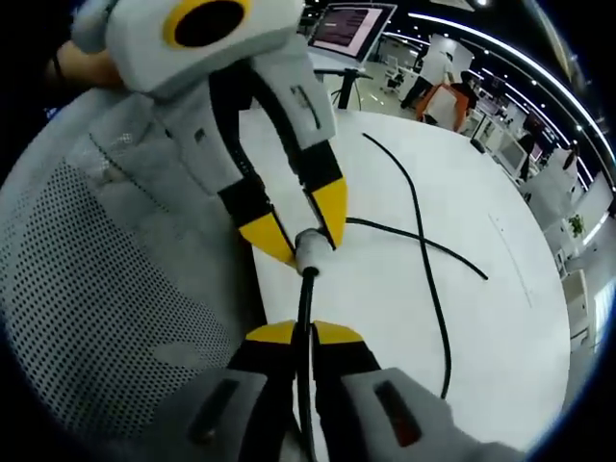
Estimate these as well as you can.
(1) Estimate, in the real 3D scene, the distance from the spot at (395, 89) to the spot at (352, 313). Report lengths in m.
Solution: 5.270 metres
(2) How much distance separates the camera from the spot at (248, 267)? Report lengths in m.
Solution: 0.243 metres
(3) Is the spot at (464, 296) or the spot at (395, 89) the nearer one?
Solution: the spot at (464, 296)
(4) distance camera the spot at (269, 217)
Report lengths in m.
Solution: 0.112 metres
